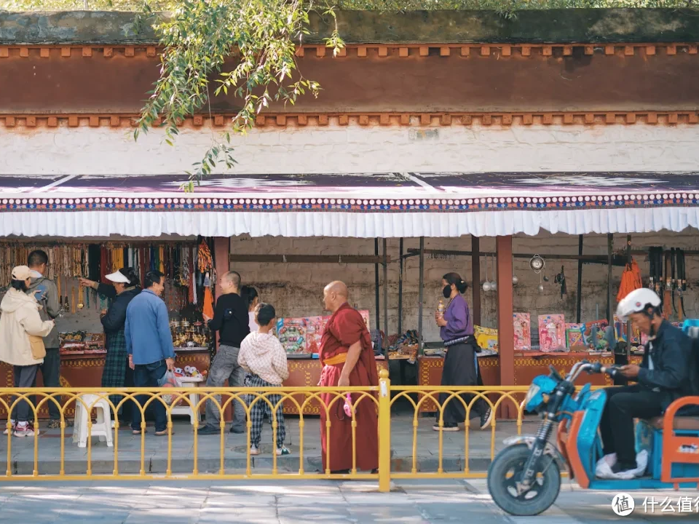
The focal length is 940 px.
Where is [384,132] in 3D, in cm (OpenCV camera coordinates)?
(45, -168, 1224)

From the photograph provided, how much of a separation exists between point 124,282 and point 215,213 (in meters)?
1.46

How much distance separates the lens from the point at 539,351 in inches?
463

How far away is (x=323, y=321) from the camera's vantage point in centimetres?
1177

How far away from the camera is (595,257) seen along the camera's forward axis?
12949mm

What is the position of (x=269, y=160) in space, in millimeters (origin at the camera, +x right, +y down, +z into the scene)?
(-1040, -1312, 12125)

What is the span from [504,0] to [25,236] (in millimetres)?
8176

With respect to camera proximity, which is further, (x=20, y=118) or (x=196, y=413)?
(x=20, y=118)

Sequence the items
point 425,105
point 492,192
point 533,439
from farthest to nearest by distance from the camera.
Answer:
point 425,105 > point 492,192 > point 533,439

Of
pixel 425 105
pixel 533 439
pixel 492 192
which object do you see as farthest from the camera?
pixel 425 105

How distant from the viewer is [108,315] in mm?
10417

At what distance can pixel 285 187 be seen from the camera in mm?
10526

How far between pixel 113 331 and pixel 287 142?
11.3 feet

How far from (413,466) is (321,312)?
208 inches

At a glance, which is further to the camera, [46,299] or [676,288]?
[676,288]

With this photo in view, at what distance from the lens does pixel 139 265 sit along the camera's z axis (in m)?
11.9

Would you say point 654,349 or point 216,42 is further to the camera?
point 216,42

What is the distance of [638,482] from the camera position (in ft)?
22.4

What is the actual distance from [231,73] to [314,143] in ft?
5.00

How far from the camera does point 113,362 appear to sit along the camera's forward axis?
10488 mm

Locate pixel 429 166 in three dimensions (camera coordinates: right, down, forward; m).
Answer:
(1.04, -1.25, 12.23)

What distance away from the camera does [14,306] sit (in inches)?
395

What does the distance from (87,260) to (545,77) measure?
20.8 feet
